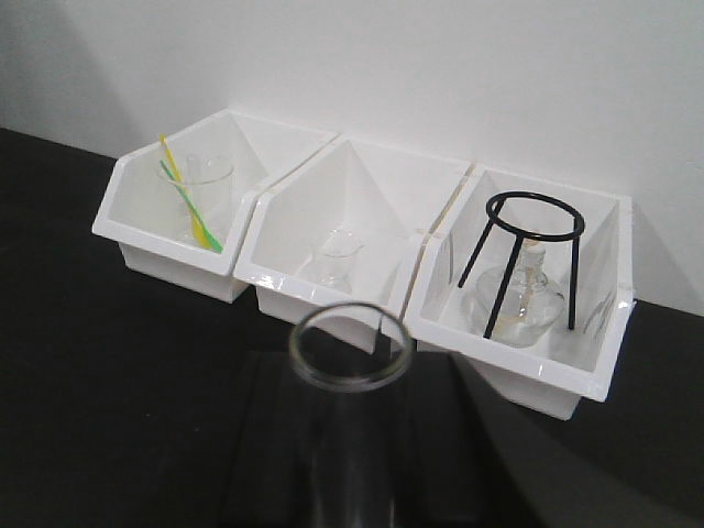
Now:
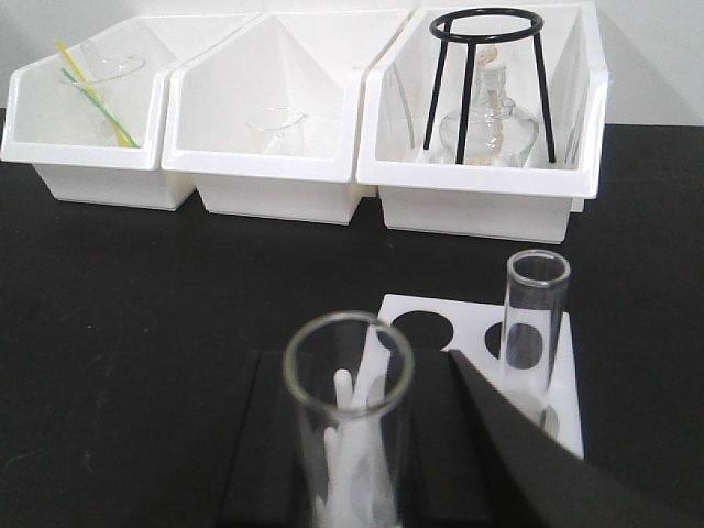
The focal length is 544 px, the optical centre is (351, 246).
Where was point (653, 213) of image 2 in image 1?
[652, 407]
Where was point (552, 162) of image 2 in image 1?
[571, 329]
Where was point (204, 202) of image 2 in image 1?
[258, 303]
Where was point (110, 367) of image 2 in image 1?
[164, 463]
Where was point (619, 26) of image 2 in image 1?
[650, 222]
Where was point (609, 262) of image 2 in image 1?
[606, 451]
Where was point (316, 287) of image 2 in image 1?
hidden
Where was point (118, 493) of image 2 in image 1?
out of view
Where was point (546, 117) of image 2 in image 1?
[572, 293]
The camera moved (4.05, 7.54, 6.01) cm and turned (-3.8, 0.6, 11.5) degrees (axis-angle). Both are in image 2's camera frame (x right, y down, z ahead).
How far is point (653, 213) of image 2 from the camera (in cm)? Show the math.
Same point in image 1: (652, 407)
Lens distortion: small
Corrected for the turn = (652, 407) rotated by (3.8, -0.6, -11.5) degrees = (663, 307)
Disparity in y = 307 - 213 = 94 px
Pixels from centre = 307 - 246 = 61 px
Depth = (focal length × move down - pixels from centre × move ahead) / disparity = (544 × 7.54 - 61 × 6.01) / 94 = (4101.76 - 366.61) / 94 = 3735.15 / 94 = 39.7 cm
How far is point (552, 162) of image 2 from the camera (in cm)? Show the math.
Same point in image 1: (571, 329)
Lens distortion: small
Corrected for the turn = (571, 329) rotated by (3.8, -0.6, -11.5) degrees = (572, 248)
Disparity in y = 248 - 162 = 86 px
Pixels from centre = 248 - 246 = 2 px
Depth = (focal length × move down - pixels from centre × move ahead) / disparity = (544 × 7.54 - 2 × 6.01) / 86 = (4101.76 - 12.02) / 86 = 4089.74 / 86 = 47.6 cm
